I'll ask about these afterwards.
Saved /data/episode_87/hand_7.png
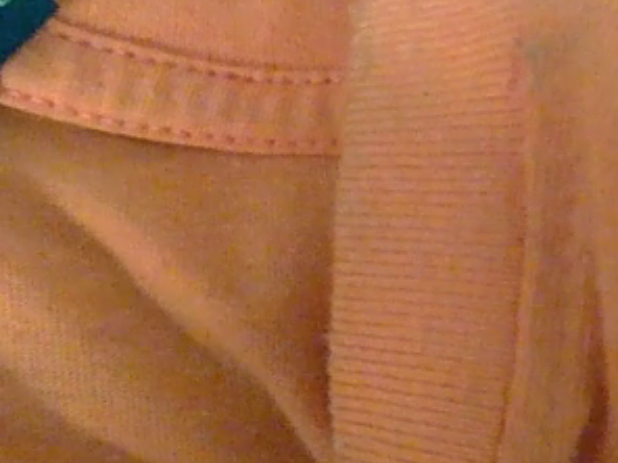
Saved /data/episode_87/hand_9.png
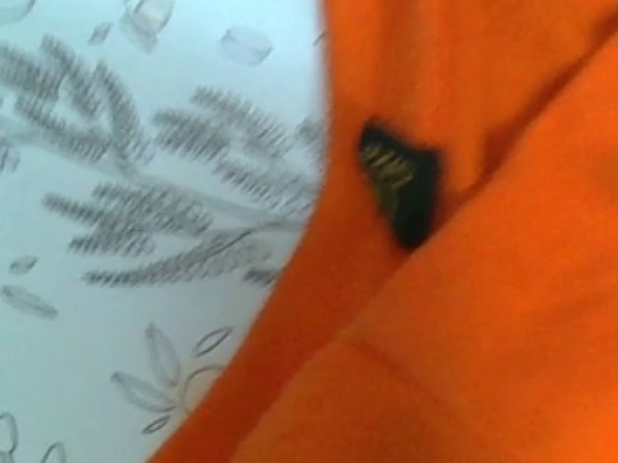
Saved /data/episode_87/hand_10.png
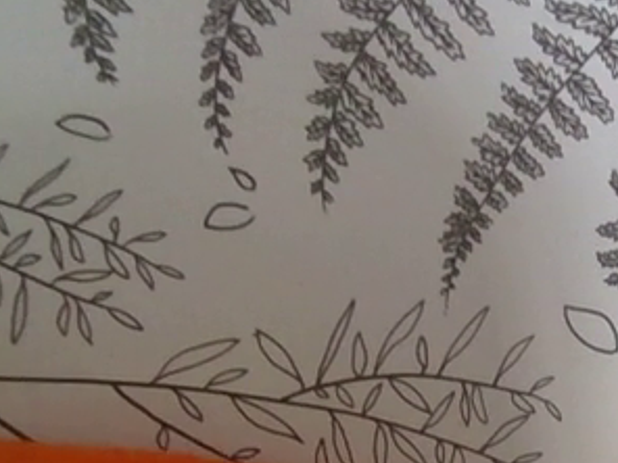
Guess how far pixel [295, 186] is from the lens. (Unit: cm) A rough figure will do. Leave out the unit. 9
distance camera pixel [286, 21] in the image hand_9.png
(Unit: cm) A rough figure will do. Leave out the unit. 15
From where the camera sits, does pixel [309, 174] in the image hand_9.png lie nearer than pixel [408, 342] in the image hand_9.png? no
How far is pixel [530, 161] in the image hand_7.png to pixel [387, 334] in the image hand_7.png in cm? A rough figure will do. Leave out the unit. 2
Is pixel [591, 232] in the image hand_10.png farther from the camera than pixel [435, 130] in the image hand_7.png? yes
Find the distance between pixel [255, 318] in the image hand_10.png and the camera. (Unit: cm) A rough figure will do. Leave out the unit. 9
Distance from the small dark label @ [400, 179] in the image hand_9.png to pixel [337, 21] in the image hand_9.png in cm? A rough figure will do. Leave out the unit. 3
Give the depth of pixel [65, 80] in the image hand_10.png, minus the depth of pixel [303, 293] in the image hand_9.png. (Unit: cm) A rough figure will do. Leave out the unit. -5
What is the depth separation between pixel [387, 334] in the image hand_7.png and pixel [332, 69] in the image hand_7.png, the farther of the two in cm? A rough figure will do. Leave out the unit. 4
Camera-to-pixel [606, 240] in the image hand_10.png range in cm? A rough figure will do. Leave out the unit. 10
